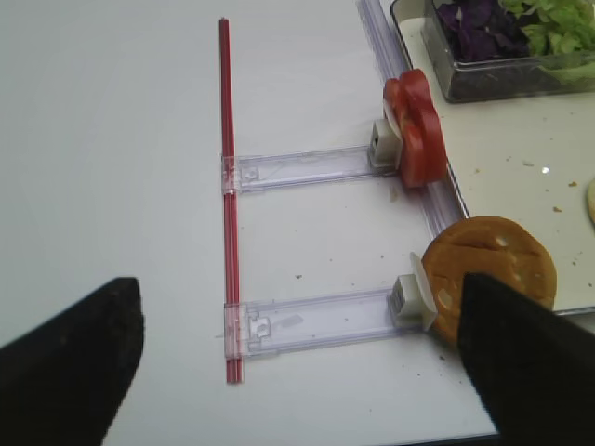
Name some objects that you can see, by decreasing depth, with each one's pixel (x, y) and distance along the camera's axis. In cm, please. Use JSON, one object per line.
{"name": "purple lettuce", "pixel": [475, 30], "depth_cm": 45.9}
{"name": "clear plastic container", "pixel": [458, 82], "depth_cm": 41.6}
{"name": "clear plastic rail", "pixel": [249, 174], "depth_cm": 40.5}
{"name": "white tray", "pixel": [530, 162], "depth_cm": 39.7}
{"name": "white plastic block", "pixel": [386, 146], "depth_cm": 37.2}
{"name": "clear plastic rail", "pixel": [252, 329], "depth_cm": 33.0}
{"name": "red strip", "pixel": [234, 367], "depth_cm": 31.6}
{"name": "brown round patty", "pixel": [500, 248], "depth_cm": 29.1}

